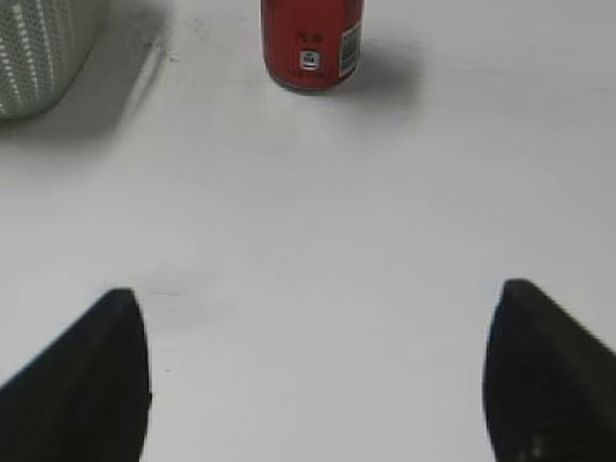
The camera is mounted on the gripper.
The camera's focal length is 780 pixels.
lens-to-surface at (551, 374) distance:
9 cm
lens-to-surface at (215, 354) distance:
34 cm
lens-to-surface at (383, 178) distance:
40 cm
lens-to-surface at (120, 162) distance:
40 cm
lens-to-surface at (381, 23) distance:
47 cm
